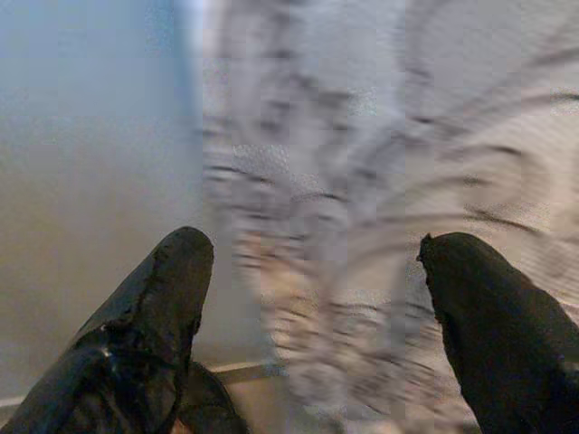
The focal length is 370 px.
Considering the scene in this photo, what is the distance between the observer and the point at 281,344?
0.512 feet

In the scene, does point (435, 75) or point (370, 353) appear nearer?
point (435, 75)

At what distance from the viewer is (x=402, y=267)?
11.7cm

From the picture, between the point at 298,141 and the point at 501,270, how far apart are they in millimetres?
59

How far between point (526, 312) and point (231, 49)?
0.286 feet

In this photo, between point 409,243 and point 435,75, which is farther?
point 409,243

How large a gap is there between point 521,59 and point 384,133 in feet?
0.107

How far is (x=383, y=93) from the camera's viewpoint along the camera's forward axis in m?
0.089

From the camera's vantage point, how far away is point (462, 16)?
7.7 cm

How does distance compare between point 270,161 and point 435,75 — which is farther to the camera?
point 270,161

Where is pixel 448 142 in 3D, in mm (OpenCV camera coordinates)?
(40, -18, 92)

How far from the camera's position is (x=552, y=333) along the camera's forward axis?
0.200 feet

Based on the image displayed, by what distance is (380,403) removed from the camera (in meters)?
0.163

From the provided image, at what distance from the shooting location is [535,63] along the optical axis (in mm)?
78

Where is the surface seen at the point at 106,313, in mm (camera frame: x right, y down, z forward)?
(-32, 17, 63)

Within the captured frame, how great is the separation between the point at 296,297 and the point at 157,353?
0.080 meters

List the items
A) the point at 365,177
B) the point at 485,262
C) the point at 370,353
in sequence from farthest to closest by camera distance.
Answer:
the point at 370,353, the point at 365,177, the point at 485,262

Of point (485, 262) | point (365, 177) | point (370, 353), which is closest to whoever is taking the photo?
point (485, 262)

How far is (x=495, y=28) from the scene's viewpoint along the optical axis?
0.249 feet

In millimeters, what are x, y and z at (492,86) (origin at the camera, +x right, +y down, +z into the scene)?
(46, -28, 82)

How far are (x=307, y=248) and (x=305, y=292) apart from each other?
0.021m

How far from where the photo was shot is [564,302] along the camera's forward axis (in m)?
0.109
